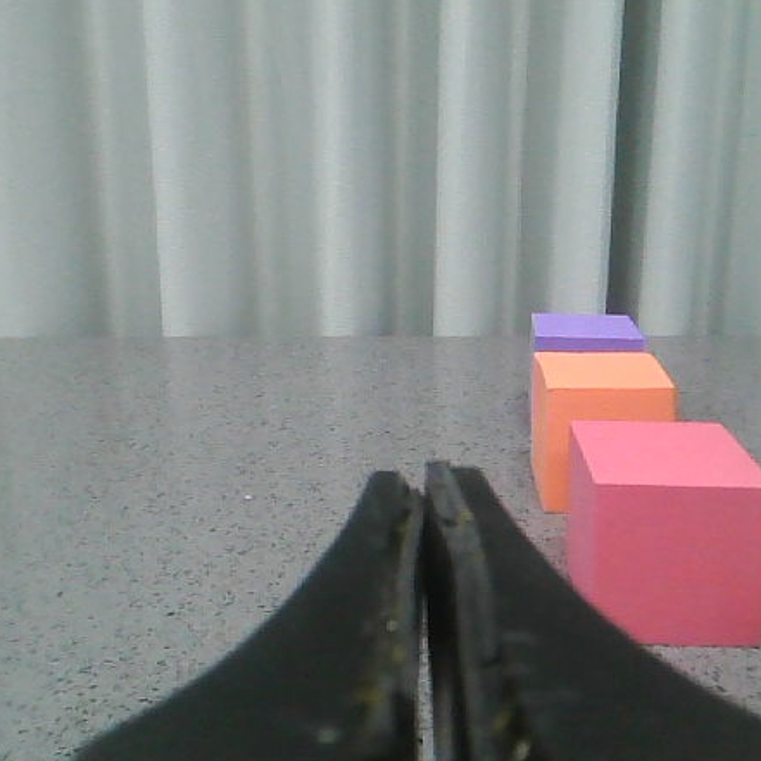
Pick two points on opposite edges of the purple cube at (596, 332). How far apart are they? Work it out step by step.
True span ≈ 6.1 cm
Edge pixels: (534, 332), (639, 332)
Span in the image = 639 - 534 = 105 px
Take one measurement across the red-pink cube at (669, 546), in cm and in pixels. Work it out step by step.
True span ≈ 8.2 cm
Edge pixels: (665, 642), (675, 423)
Span in the image = √((675 - 665)² + (642 - 423)²) = 219 px
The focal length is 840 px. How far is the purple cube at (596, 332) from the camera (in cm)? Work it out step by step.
Depth = focal length · true span / span in the image = 840 · 6.1 / 105 = 48.8 cm
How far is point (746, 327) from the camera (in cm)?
75.2
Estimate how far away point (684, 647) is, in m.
0.298
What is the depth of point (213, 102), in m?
0.695
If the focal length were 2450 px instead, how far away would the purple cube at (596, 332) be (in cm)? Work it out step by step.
Depth = focal length · true span / span in the image = 2450 · 6.1 / 105 = 142.3 cm
